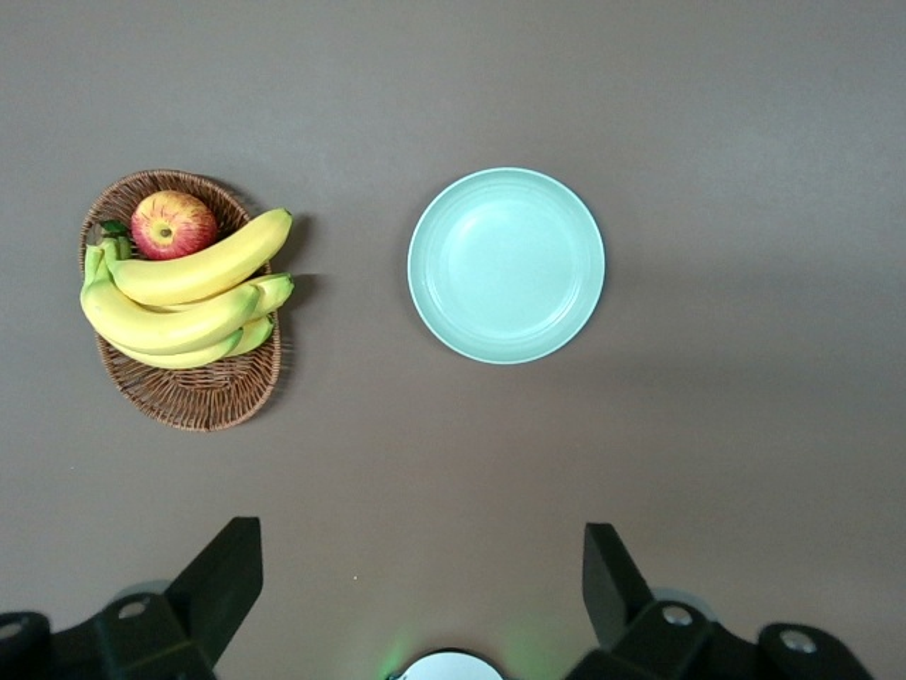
Q1. What is the depth value of the pale mint-green round plate at pixel (x=507, y=247)?
A1. 0.571 m

Q2. Is the pale mint-green round plate at pixel (x=507, y=247)'s width under 0.09 m?
A2. No

Q3. Compare the basket at pixel (x=213, y=397) with the apple at pixel (x=174, y=225): which one is closer to the camera?
A3. The apple

